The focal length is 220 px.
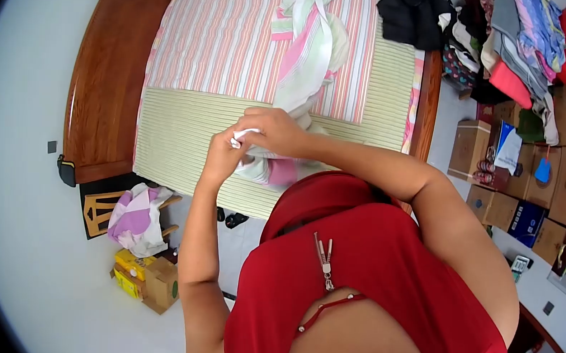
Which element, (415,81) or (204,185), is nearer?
(204,185)

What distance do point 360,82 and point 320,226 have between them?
3.867 ft

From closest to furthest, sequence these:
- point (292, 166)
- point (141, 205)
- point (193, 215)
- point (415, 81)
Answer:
point (193, 215)
point (292, 166)
point (415, 81)
point (141, 205)

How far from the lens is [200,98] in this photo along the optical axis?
1399 mm

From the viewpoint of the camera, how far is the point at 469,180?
3.808ft

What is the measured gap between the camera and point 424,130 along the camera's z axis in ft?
3.473

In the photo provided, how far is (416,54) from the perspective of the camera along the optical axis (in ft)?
3.511

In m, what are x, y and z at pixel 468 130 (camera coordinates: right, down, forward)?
(1.410, -0.326, 1.218)

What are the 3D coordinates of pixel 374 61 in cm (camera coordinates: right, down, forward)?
(56.8, -72.0, 116.3)

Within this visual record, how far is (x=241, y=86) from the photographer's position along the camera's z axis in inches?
52.47

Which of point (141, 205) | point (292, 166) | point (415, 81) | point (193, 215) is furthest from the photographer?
point (141, 205)

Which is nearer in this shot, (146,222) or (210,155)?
(210,155)

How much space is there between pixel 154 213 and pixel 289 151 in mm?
1629

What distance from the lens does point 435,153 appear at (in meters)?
1.589

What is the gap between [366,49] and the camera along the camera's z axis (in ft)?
3.752

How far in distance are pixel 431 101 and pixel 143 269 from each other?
8.078ft

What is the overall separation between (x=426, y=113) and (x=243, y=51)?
1.233m

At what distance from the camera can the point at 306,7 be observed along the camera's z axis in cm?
111.1

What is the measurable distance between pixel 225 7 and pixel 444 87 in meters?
1.846

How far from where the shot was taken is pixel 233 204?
1537mm

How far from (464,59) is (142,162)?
233.0 centimetres

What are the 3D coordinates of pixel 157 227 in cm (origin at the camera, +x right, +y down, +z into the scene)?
(-102.5, 43.0, 155.7)

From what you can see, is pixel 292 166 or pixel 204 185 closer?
pixel 204 185
